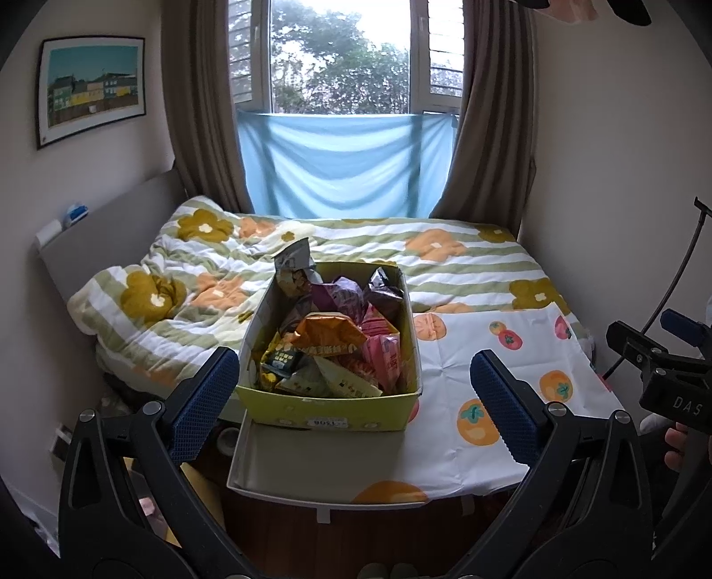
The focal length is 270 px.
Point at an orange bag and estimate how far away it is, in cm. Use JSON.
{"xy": [327, 334], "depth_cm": 38.6}
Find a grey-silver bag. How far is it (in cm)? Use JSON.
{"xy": [294, 267], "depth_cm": 51.3}
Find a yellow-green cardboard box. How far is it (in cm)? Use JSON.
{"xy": [329, 408], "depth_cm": 34.5}
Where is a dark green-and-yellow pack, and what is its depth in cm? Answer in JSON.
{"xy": [278, 361], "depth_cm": 41.7}
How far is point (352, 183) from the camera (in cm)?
168.0
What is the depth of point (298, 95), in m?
1.413
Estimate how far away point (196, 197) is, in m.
1.437
